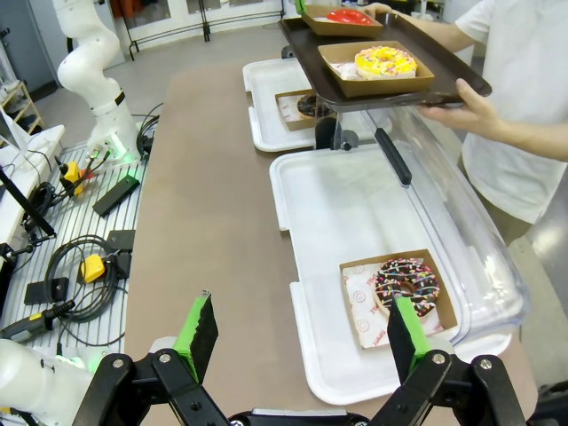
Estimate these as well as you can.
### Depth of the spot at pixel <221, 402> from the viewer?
Looks like 37.9 centimeters.

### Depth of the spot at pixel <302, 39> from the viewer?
Looks like 56.1 centimeters.

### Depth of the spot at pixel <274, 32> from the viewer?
Looks like 349.7 centimeters.

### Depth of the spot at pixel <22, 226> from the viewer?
Looks like 79.9 centimeters.

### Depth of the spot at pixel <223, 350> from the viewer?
Looks like 42.5 centimeters.

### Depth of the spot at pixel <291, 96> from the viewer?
Looks like 77.7 centimeters.

